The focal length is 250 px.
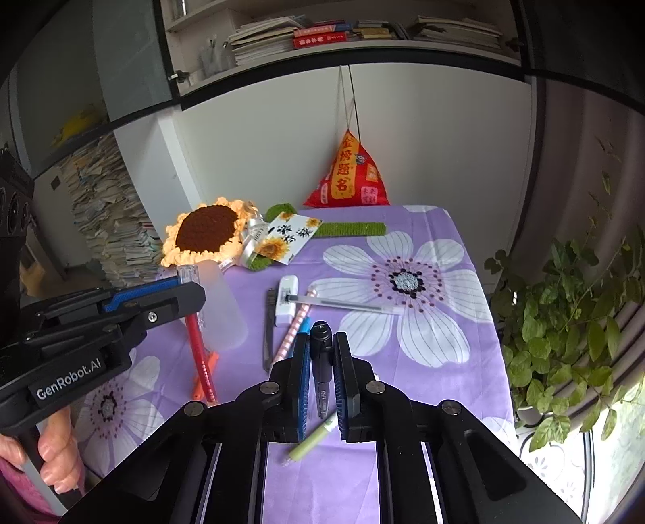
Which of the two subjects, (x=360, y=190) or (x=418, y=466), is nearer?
(x=418, y=466)

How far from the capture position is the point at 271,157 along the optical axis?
0.637 meters

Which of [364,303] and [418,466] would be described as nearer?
[418,466]

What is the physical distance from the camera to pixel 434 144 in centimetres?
54.1

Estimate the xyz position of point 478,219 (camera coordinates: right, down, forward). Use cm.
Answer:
(50.5, -17.9, 66.2)

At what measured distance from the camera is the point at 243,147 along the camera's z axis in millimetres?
620

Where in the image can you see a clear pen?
[346,304]

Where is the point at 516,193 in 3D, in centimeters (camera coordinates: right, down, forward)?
(61.5, -25.8, 56.8)

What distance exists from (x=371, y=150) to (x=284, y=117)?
245 mm

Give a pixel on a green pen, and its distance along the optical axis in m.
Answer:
(316, 437), 0.195 m

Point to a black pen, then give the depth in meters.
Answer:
(321, 362), 0.115 meters

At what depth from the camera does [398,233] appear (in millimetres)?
406

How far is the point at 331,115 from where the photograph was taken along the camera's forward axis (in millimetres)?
536

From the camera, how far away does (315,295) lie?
1.079 feet

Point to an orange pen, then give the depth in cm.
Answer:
(205, 371), 16.0 cm

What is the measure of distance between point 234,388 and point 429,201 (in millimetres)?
681

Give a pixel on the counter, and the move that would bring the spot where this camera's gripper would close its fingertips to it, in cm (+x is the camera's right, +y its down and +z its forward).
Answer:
(322, 487), offset (0.1, 15.0, 3.0)

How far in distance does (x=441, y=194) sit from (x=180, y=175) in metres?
0.793

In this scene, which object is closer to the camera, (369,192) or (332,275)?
(332,275)

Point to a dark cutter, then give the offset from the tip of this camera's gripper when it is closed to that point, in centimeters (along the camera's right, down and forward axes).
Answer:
[267,334], offset (-6.5, 3.6, 16.5)

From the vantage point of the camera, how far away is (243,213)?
1.451 ft

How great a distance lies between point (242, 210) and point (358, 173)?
10.10 inches

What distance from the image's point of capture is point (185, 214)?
476 millimetres
